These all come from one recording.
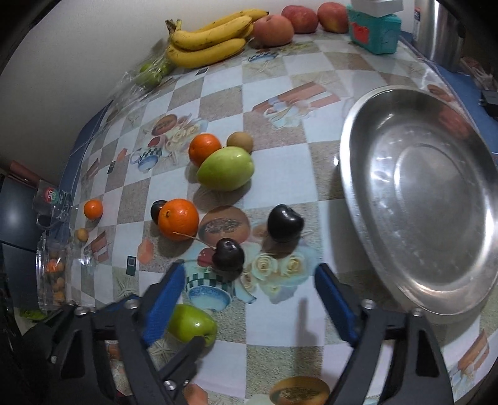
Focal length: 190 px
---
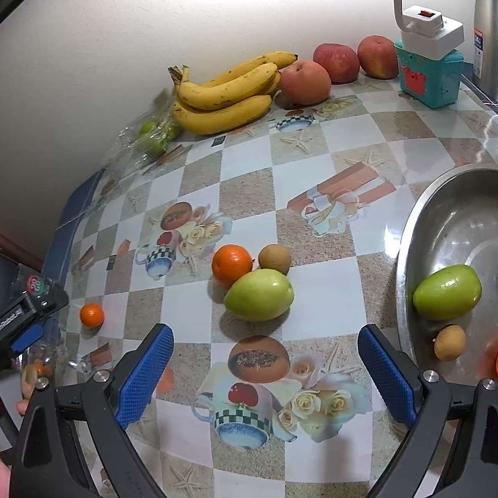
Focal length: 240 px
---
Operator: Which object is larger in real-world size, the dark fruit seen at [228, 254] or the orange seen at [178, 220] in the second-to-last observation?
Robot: The orange
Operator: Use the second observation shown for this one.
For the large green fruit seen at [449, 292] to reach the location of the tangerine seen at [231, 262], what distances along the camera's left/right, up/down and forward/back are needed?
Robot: Left 14.6 centimetres, then up 1.9 centimetres, then forward 7.5 centimetres
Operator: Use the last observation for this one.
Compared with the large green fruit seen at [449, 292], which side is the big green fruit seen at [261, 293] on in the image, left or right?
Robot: Left
